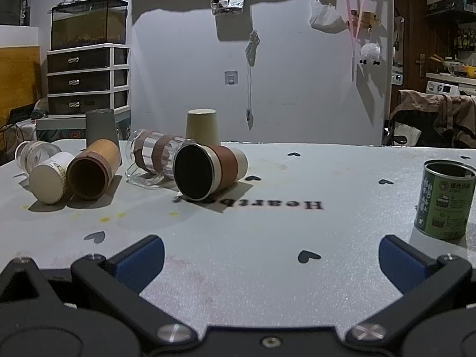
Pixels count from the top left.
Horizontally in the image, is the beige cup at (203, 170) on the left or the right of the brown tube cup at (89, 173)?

Right

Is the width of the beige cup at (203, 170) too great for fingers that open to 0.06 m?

Yes

